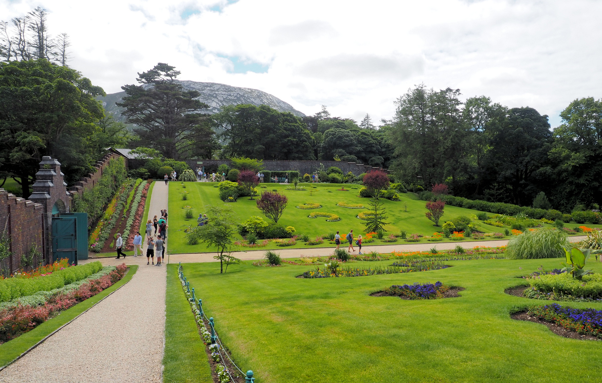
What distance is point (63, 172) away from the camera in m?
32.5

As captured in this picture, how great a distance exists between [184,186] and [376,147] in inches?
1542

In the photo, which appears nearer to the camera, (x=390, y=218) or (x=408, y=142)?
(x=390, y=218)

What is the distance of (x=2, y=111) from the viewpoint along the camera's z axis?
26938mm

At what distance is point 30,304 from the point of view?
8586mm

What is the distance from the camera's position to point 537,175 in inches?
1676

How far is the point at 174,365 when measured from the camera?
5520 mm

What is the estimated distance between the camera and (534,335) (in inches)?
213

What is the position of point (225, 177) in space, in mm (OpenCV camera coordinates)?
(-9563, -1729, 43625)

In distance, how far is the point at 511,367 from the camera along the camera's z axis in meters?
4.44

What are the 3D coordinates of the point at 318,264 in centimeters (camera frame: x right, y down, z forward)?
(78, 329, 1548)

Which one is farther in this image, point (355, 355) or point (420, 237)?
point (420, 237)

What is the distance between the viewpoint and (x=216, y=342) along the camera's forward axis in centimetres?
630

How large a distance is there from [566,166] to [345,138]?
107 ft

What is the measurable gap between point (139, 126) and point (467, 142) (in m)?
49.6

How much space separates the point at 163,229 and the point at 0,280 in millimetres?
10904

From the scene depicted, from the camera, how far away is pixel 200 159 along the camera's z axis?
5406cm

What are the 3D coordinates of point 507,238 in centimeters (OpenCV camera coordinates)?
(1512, 344, 2525)

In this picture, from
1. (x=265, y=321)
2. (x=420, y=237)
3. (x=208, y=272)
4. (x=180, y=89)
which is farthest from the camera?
(x=180, y=89)

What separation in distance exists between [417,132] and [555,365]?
4608 centimetres

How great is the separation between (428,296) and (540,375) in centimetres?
408

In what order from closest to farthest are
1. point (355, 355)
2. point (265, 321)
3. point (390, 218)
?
point (355, 355) < point (265, 321) < point (390, 218)
